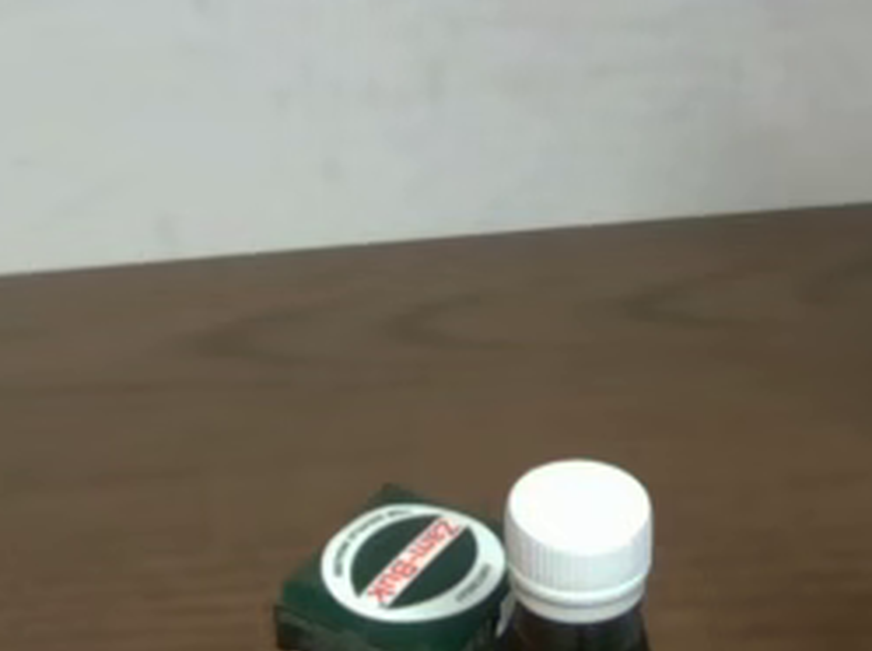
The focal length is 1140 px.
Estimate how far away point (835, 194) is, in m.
0.633
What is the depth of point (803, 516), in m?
0.407
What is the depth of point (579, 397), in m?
0.481
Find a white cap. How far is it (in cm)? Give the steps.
Pixel: (576, 519)
Opposite edges: (577, 460), (577, 621)
Span in pixels = 621 - 460 = 161 px
Actual span ≈ 3.3 cm
Distance from the camera = focal length × actual span / span in pixels = 1140 × 3.3 / 161 = 23.4 cm
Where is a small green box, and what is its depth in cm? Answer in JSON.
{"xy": [390, 603], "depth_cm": 33.5}
